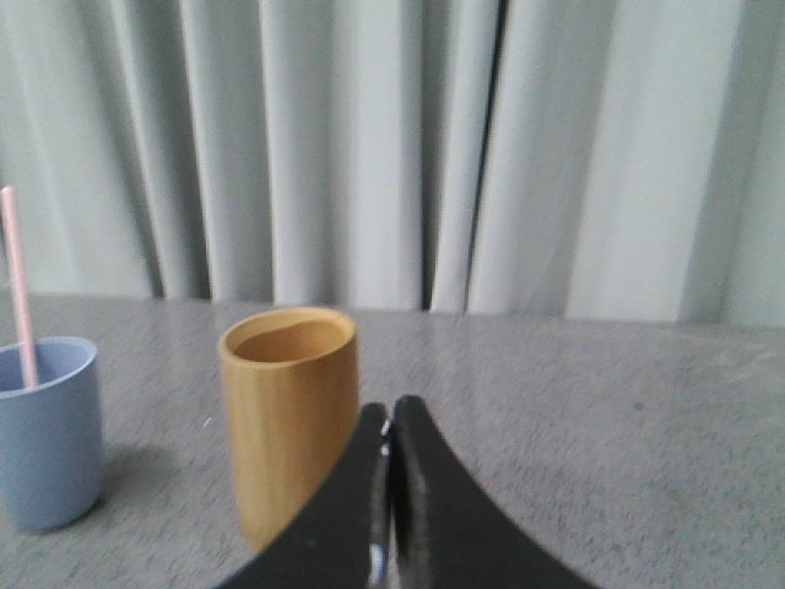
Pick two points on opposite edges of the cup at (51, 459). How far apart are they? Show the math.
Actual size ~ 12.2 cm
Edges: (51, 338), (51, 528)
Apparent size = 528 - 338 = 190 px
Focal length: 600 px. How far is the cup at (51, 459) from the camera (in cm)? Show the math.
Distance = focal length * actual size / apparent size = 600 * 12.2 / 190 = 38.5 cm
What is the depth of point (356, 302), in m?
0.76
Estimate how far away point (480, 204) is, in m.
0.69
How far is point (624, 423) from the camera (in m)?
0.49
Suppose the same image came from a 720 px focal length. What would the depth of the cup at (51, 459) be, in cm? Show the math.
Distance = focal length * actual size / apparent size = 720 * 12.2 / 190 = 46.2 cm
